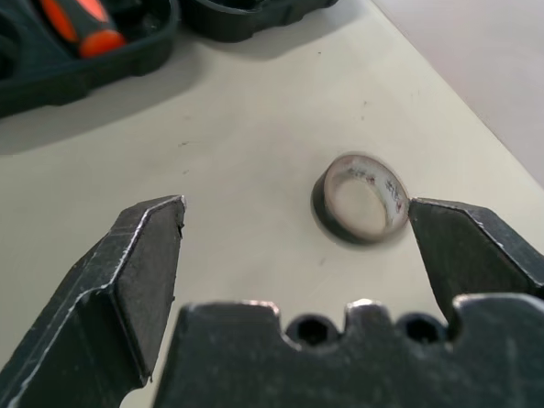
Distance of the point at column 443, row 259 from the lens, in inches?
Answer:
That's 3.3 inches.
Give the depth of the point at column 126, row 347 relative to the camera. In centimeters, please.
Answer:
Looks like 6.4 centimeters.
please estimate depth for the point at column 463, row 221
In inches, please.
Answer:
3.0 inches, roughly.
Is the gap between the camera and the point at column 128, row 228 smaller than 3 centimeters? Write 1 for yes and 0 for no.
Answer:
0
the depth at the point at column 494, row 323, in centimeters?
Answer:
It's about 5.2 centimeters away.
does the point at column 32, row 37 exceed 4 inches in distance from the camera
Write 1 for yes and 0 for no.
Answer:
1
